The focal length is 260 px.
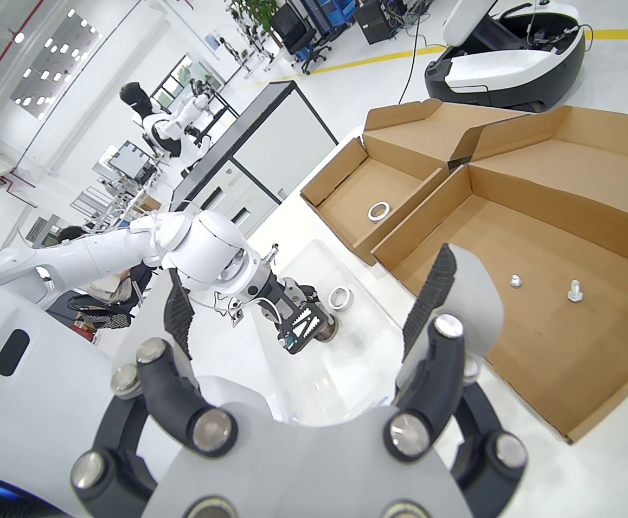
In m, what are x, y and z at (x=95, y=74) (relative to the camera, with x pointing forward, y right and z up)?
(4.609, -4.200, 3.527)

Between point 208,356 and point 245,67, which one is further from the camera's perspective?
point 245,67

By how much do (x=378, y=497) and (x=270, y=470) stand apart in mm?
23

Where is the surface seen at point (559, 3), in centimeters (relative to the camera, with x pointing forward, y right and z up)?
(111.7, 126.0, 131.1)

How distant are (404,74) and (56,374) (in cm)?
300.4

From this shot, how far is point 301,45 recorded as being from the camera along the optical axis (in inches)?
144.88

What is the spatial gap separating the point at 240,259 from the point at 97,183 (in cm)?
681.7

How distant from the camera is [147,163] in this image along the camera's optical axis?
4575mm

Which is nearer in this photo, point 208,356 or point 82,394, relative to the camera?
point 82,394

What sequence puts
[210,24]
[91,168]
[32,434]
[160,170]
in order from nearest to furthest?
[32,434] < [160,170] < [210,24] < [91,168]

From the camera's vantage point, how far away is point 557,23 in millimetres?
1095

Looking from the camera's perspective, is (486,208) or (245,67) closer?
(486,208)

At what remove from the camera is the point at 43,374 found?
0.307 meters

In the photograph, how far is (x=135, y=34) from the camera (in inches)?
178.21

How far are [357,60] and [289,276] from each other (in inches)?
147.27

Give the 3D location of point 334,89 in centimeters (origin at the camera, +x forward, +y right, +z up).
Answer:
(316.9, 23.3, 211.3)

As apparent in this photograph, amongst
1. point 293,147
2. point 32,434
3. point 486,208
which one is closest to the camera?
point 32,434

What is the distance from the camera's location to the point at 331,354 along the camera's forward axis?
0.465m

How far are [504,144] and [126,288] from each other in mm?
2820

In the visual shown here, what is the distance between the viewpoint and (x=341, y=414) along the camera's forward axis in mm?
396

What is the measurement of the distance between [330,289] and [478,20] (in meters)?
1.567

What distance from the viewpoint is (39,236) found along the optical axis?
5.170m

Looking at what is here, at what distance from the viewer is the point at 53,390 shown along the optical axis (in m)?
0.309
